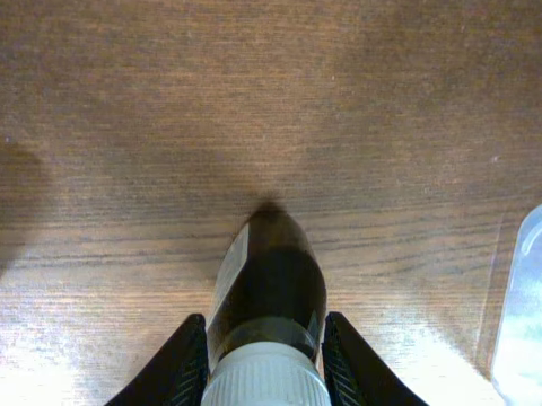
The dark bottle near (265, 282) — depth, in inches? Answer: 4.3 inches
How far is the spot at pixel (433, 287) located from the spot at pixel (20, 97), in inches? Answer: 8.4 inches
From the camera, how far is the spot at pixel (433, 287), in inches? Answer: 7.5 inches
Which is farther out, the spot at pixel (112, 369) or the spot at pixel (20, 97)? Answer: the spot at pixel (112, 369)
